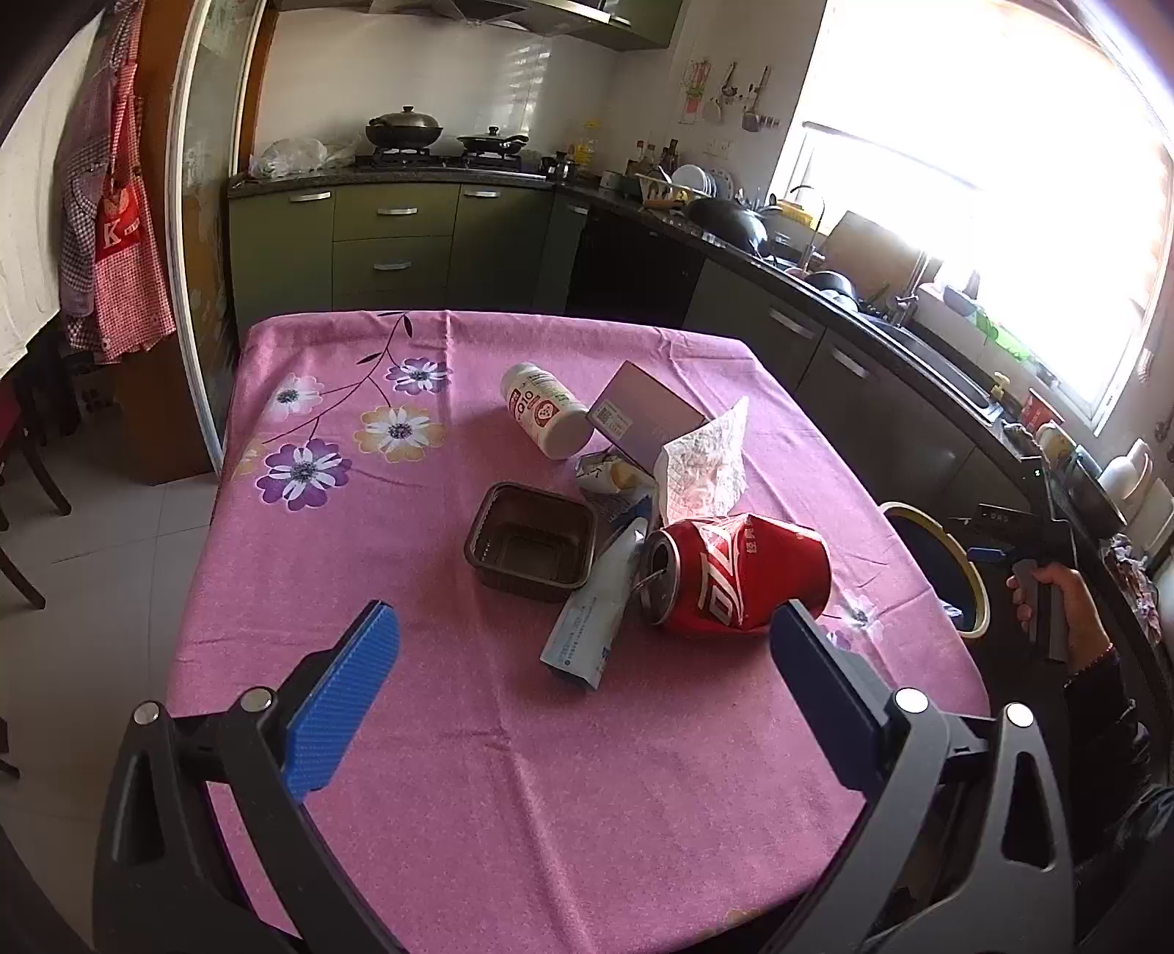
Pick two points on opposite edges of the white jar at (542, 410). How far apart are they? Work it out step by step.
Physical size ≈ 4.5 cm
Opposite edges: (522, 428), (568, 388)
Size in the image = √((568 − 522)² + (428 − 388)²) = 61 px
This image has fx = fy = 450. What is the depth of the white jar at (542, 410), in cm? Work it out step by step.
Depth = focal length × physical size / size in the image = 450 × 4.5 / 61 = 33.2 cm
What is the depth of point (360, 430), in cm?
32.2
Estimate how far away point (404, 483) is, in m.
0.292
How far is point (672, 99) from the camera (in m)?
1.469
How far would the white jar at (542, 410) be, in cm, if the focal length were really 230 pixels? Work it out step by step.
Depth = focal length × physical size / size in the image = 230 × 4.5 / 61 = 17.0 cm
